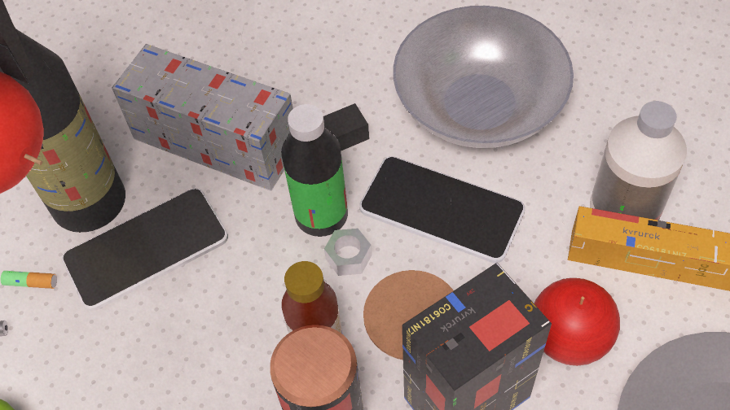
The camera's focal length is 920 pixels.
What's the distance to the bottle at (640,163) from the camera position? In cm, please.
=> 79.0 cm
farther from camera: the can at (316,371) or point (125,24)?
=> point (125,24)
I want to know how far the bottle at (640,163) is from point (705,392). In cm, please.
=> 20.4 cm
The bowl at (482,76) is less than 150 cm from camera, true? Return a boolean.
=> true
